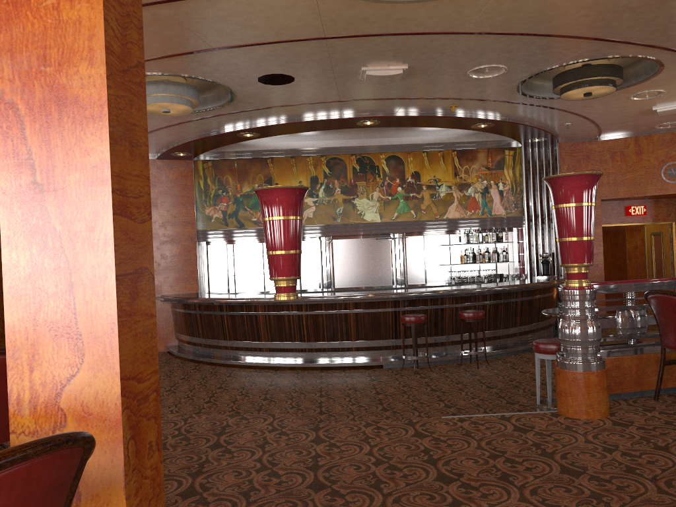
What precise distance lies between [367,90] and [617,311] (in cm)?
412

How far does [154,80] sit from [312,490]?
17.5 ft

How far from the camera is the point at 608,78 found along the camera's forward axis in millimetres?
6880

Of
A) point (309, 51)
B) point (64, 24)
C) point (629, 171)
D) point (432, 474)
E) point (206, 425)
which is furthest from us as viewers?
point (629, 171)

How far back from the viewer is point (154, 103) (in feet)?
22.2

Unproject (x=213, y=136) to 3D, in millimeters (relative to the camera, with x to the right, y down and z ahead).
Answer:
(-1940, -1943, 9127)

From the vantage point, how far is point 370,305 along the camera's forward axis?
822 centimetres

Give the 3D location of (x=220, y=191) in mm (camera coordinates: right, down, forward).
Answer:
(-2234, -1337, 11097)

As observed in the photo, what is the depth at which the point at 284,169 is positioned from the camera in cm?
1113

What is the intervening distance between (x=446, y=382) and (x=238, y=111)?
4470 mm

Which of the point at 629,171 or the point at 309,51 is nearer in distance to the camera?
the point at 309,51

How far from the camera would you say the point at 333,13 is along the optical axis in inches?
195

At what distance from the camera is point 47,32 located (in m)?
1.65

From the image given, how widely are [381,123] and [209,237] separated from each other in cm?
420

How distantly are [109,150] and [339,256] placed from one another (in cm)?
976

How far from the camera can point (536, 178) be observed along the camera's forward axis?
1108cm

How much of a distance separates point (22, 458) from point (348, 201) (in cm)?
1029

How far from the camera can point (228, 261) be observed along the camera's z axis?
1130 centimetres

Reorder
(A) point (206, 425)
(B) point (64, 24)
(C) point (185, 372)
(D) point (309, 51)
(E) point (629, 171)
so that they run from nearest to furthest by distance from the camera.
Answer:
1. (B) point (64, 24)
2. (A) point (206, 425)
3. (D) point (309, 51)
4. (C) point (185, 372)
5. (E) point (629, 171)

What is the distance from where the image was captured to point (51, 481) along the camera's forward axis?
112cm

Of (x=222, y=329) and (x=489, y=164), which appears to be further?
(x=489, y=164)

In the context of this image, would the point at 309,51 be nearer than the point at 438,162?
Yes

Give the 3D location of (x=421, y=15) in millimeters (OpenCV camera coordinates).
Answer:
(722, -2128, 5062)
